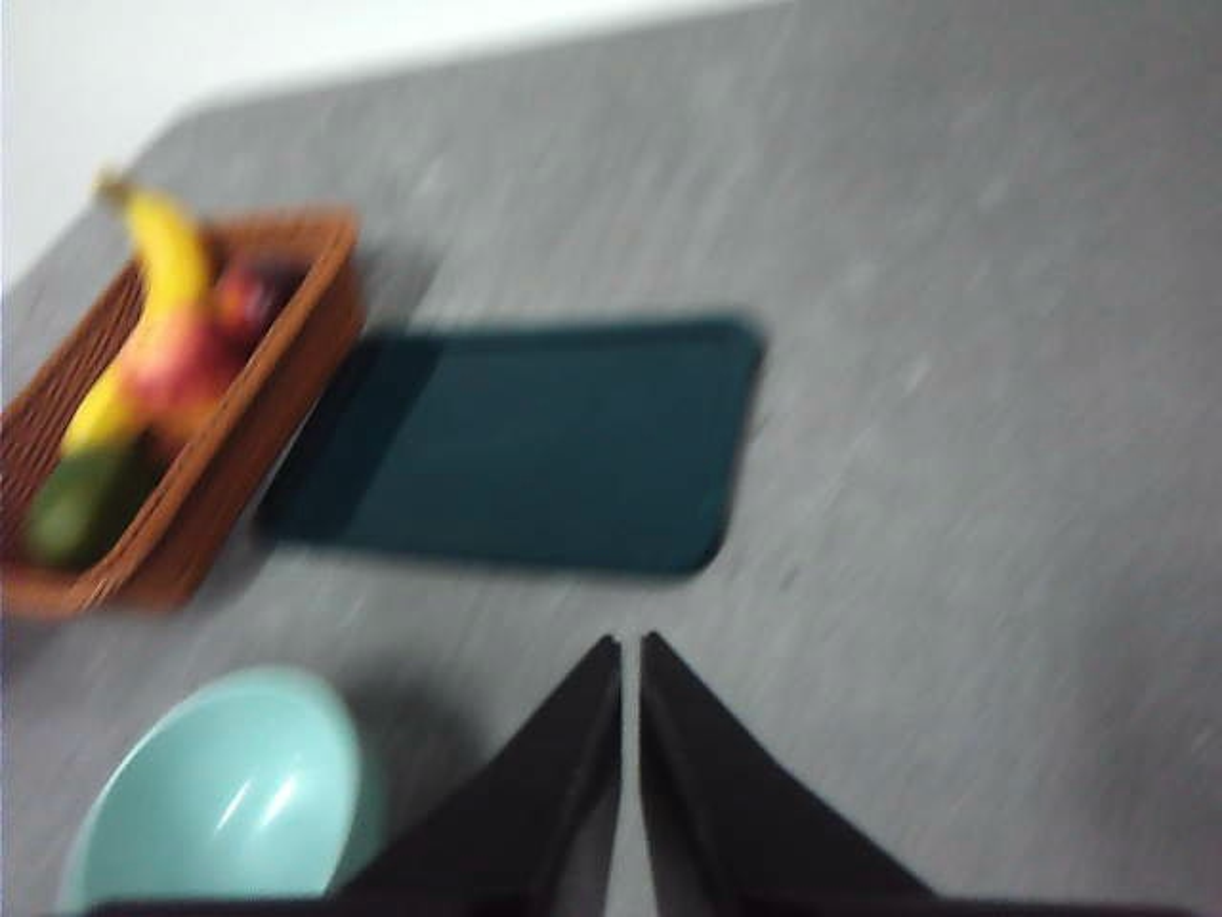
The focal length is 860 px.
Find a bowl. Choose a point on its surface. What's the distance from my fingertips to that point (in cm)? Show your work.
Where the fingertips would meet: pixel (632, 662), depth ≈ 12.3 cm
Bowl: pixel (212, 791), depth ≈ 36.1 cm
Forward = object depth - fingertip depth = 36.1 - 12.3 = 23.8 cm
Right of the fingertips ≈ -17.3 cm
Down from the fingertips ≈ 11.1 cm
Distance = √(forward² + right² + down²) = √(23.8² + (-17.3)² + 11.1²) = 31.4 cm
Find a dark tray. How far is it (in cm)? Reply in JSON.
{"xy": [518, 469], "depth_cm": 44.2}
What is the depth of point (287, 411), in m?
0.512
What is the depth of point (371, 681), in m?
0.399
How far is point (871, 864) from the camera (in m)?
0.070
